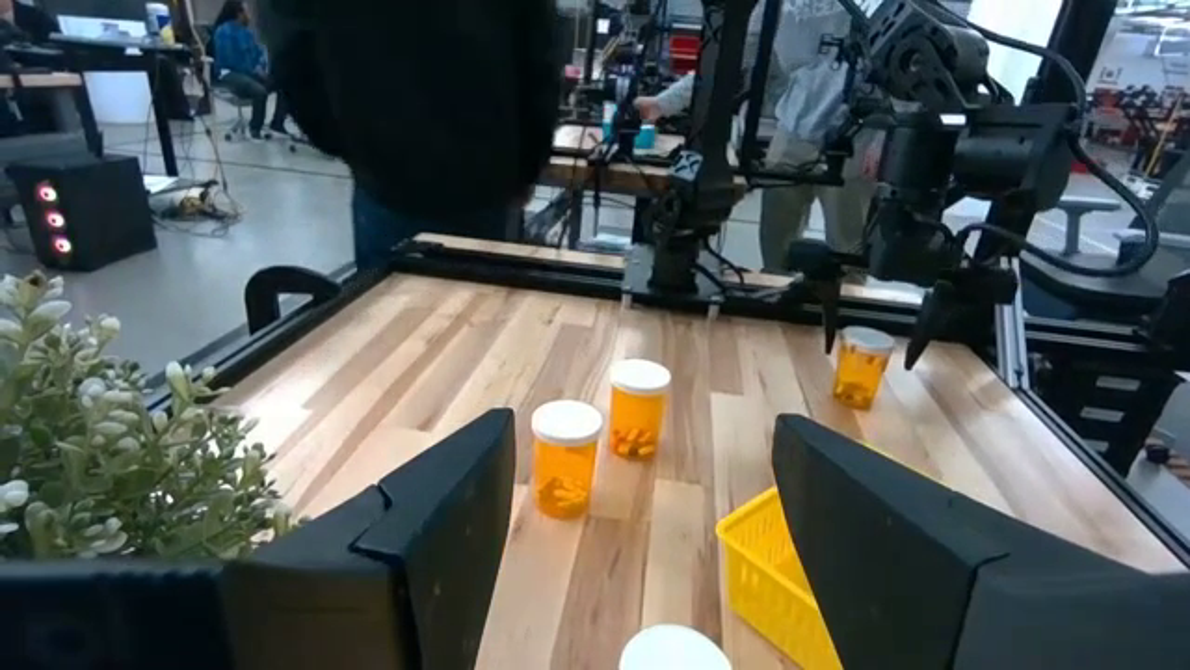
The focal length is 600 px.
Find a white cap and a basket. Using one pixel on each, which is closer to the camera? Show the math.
White cap: pixel (568, 421), depth ≈ 38.2 cm
Basket: pixel (770, 598), depth ≈ 30.4 cm
Compare the depths: 30.4 < 38.2
Answer: basket
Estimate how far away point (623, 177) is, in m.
1.577
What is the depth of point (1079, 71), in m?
0.570
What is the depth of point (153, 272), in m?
2.879
